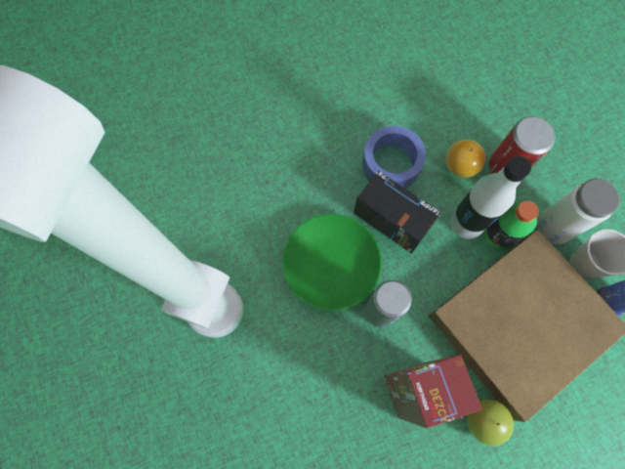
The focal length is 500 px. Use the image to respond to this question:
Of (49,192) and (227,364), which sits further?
(227,364)

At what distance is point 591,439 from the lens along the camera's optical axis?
0.77 meters

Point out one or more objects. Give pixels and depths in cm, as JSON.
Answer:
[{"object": "can", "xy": [523, 143], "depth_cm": 78.1}, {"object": "bowl", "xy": [332, 262], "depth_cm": 84.7}]

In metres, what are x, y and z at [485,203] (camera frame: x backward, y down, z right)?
(-0.726, -0.045, 0.251)

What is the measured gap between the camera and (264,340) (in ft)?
2.67

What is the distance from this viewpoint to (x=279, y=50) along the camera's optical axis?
0.97 metres

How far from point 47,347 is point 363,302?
518 mm

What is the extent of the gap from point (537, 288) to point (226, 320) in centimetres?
49.2

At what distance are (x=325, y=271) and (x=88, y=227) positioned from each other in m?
0.54

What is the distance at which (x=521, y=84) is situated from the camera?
95.2 cm

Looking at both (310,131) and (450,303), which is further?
(310,131)

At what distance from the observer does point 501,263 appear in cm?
80.0

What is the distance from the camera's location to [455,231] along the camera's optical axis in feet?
2.82

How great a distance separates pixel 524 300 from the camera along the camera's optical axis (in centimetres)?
78.3

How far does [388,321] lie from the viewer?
745mm

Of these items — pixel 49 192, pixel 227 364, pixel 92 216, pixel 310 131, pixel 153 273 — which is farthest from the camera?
pixel 310 131

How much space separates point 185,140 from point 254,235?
0.23 metres

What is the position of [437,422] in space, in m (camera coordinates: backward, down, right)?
(-0.583, 0.219, 0.145)
